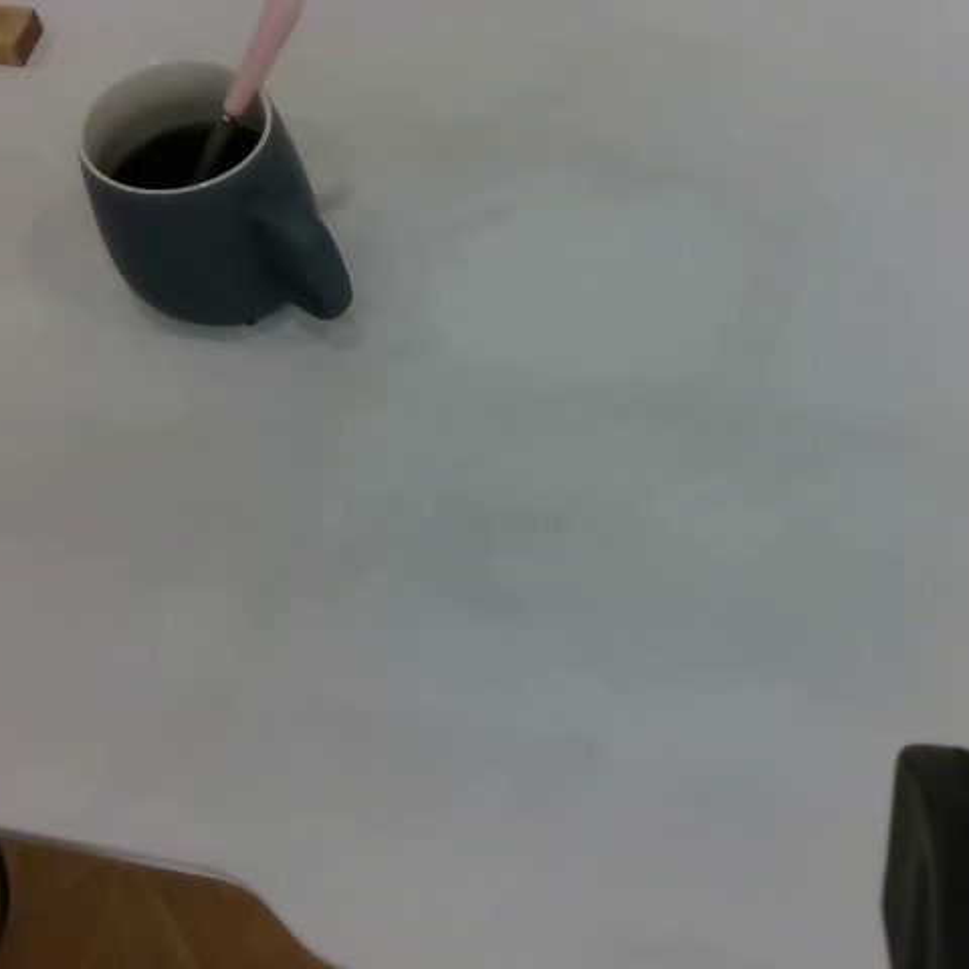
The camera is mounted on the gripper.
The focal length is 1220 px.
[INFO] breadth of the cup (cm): 9
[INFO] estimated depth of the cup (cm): 52
